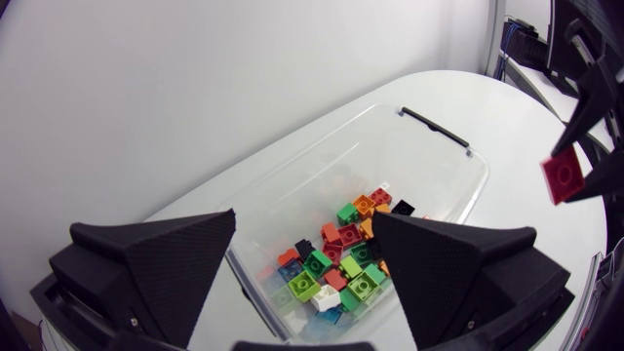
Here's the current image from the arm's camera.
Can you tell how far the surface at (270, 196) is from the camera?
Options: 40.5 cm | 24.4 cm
24.4 cm
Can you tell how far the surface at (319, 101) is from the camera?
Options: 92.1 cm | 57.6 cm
57.6 cm
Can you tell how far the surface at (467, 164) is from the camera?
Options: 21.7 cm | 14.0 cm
21.7 cm
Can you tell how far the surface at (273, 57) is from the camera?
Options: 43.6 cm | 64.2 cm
43.6 cm
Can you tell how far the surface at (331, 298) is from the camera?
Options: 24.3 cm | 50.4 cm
24.3 cm
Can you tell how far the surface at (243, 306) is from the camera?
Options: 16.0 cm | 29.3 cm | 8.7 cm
29.3 cm
